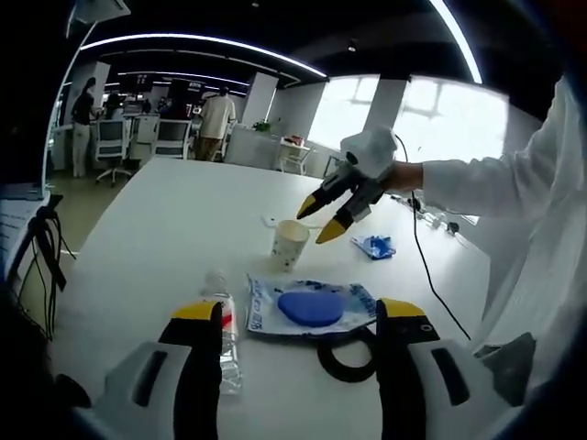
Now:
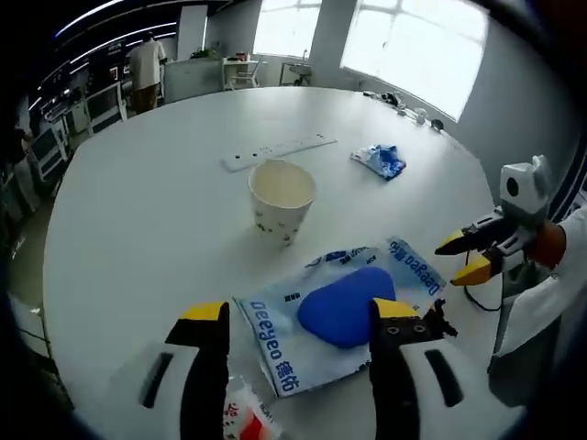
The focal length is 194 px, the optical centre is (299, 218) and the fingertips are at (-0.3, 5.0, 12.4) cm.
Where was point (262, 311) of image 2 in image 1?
[259, 286]
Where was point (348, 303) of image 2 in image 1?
[310, 305]
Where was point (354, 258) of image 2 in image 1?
[324, 287]
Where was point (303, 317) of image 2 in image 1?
[280, 301]
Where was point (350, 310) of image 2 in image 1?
[310, 308]
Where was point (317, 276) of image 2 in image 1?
[297, 288]
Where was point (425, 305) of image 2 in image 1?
[363, 321]
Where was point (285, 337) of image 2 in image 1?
[266, 305]
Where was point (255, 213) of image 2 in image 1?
[274, 241]
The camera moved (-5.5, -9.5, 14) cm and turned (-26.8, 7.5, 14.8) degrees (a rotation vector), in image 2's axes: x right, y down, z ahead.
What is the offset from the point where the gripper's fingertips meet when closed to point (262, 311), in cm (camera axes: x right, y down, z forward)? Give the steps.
In image 1: (259, 286)
Lens distortion: small
Corrected for the turn = (259, 286) rotated by (26.8, -7.5, -14.8) degrees = (242, 205)
Parallax in y = 205 − 311 = -106 px
Pixels from centre = 205 − 218 = -13 px
Depth = (focal length × move down − pixels from centre × move ahead) / parallax = (194 × (-9.5) − (-13) × 14) / (-106) = (-1843 − (-182)) / (-106) = -1661 / (-106) = 15.7 cm
Right of the camera ≈ -3.2 cm
Down from the camera ≈ 8.4 cm
Offset = (right, down, depth) − fingertips = (-3.2, 8.4, 15.7) − (-0.3, 5.0, 12.4) = (-2.9, 3.4, 3.3) cm
Between the fingers? no
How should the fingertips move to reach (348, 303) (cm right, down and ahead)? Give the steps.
In image 1: (310, 305)
Lens distortion: small
Corrected for the turn = (310, 305) rotated by (26.8, -7.5, -14.8) degrees = (293, 208)
Parallax in y = 208 − 303 = -95 px
Pixels from centre = 208 − 218 = -10 px
Depth = (focal length × move down − pixels from centre × move ahead) / parallax = (194 × (-9.5) − (-10) × 14) / (-95) = (-1843 − (-140)) / (-95) = -1703 / (-95) = 17.9 cm
Right of the camera ≈ 5.0 cm
Down from the camera ≈ 8.7 cm
Offset = (right, down, depth) − fingertips = (5.0, 8.7, 17.9) − (-0.3, 5.0, 12.4) = (5.3, 3.7, 5.5) cm
Between the fingers? no
